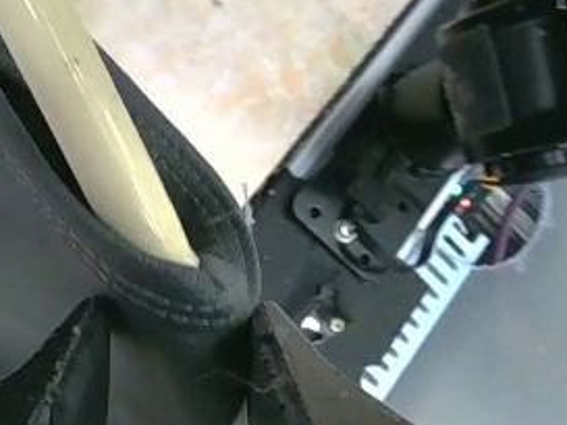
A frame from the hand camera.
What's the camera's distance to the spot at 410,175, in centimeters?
48.7 centimeters
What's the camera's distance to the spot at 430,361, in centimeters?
49.3 centimeters
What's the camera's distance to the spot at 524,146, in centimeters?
37.1 centimeters
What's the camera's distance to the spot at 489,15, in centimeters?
37.8 centimeters
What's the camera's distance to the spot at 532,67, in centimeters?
36.3 centimeters
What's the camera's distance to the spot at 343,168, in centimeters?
47.1 centimeters
